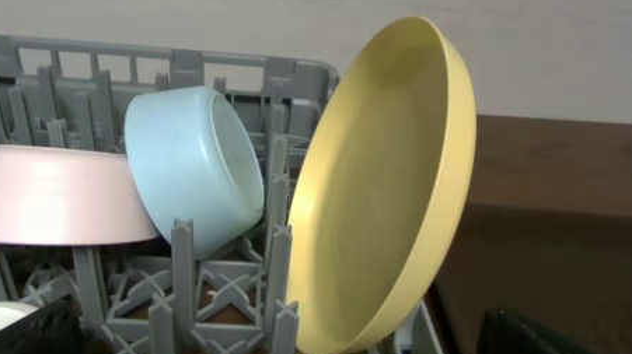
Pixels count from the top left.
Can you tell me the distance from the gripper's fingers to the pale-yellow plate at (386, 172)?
The straight-line distance between the gripper tips and the pale-yellow plate at (386, 172) is 0.181m.

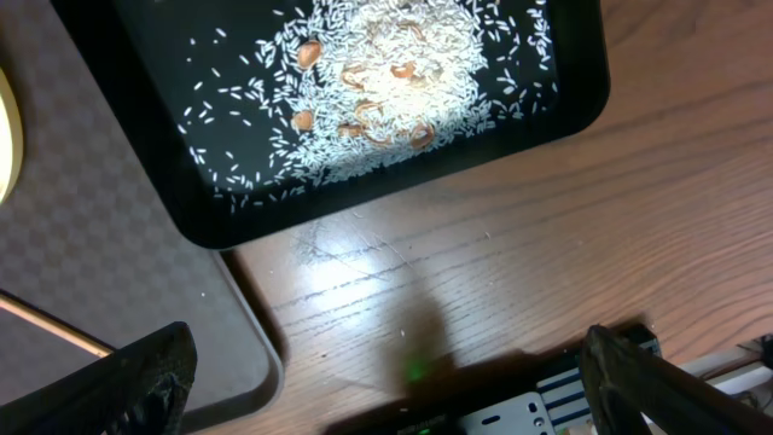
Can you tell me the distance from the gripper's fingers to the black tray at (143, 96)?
The straight-line distance between the gripper tips and the black tray at (143, 96) is 0.236m.

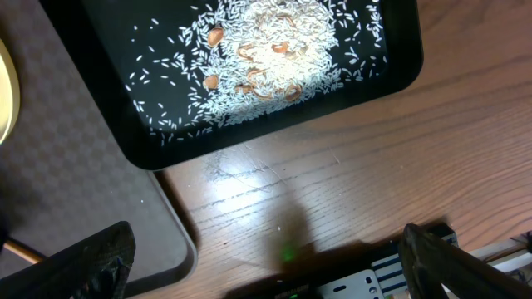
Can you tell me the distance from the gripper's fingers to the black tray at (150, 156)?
The straight-line distance between the gripper tips and the black tray at (150, 156) is 0.207m.

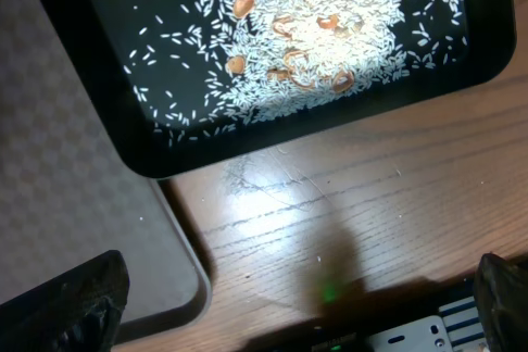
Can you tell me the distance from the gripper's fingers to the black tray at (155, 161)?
The straight-line distance between the gripper tips and the black tray at (155, 161) is 0.204m.

